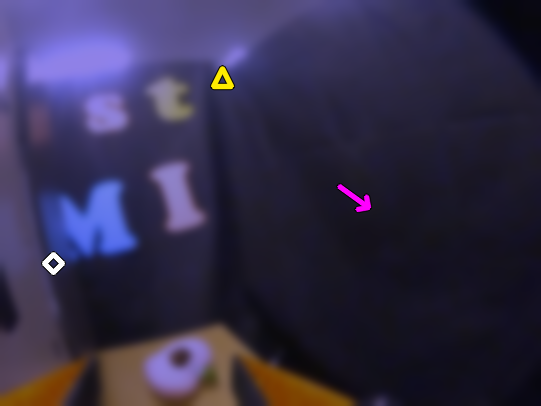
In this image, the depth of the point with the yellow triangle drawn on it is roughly 120.4 cm.
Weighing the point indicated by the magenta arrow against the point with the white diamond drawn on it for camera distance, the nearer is the point with the white diamond drawn on it.
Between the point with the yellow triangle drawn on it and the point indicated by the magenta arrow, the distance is 94.3 cm.
